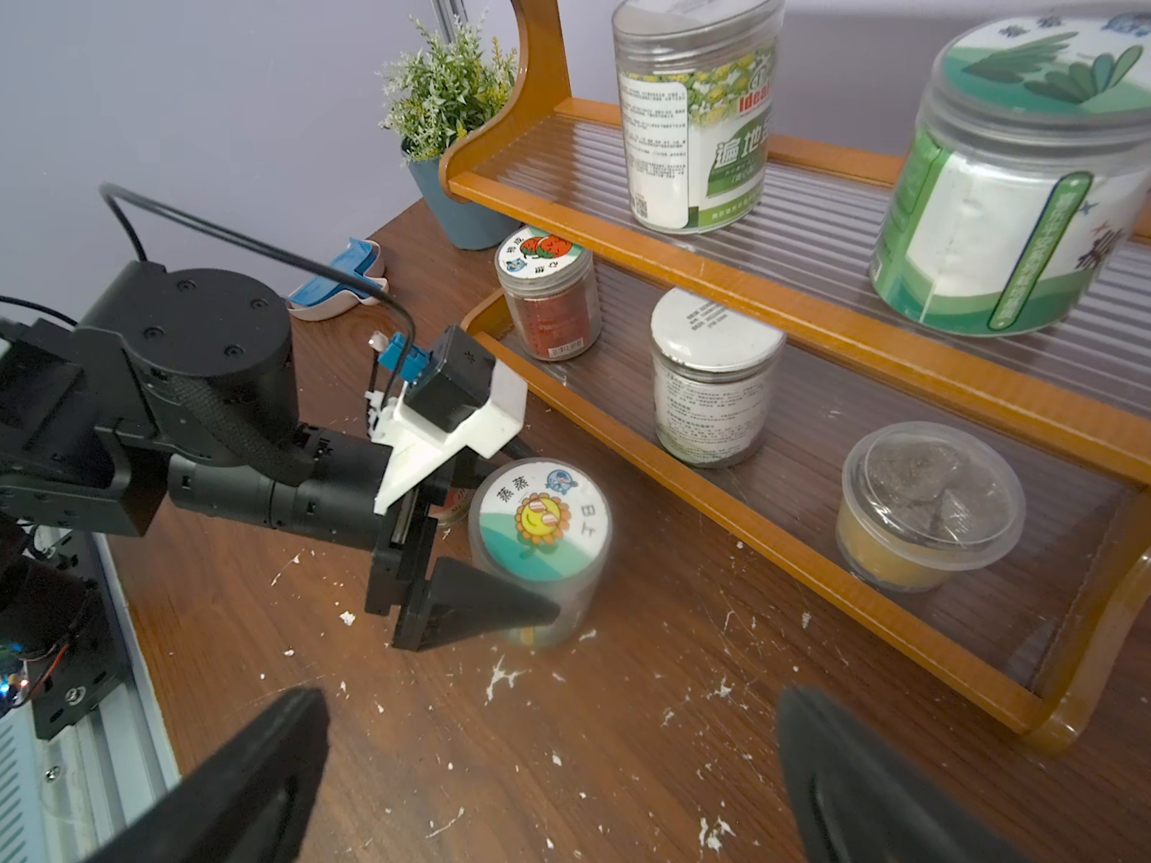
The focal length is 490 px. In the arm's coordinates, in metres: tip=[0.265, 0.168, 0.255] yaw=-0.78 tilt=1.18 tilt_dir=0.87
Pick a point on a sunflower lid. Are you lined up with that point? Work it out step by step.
Sunflower lid: pixel (539, 520)
Spot straight below the gripper: (619, 829)
Offset right in the picture ≈ -0.025 m
Offset up in the picture ≈ 0.129 m
Picture right, in the arm's axes = (cos(yaw), sin(yaw)) = (cos(-0.78), sin(-0.78)) = (0.711, -0.703)
Picture up, in the arm's axes = (-sin(yaw), cos(yaw)) = (0.703, 0.711)
Move = offset right × picture right + offset up × picture up = -0.025 × (0.711, -0.703) + 0.129 × (0.703, 0.711) = (0.073, 0.109) m
Goal = tip + move = (0.265, 0.168) + (0.073, 0.109) = (0.338, 0.277) m
Distance to move = √(0.073² + 0.109²) = 0.131 m
Lined up (within 0.02 m)? 0.131 ≥ 0.02, so no
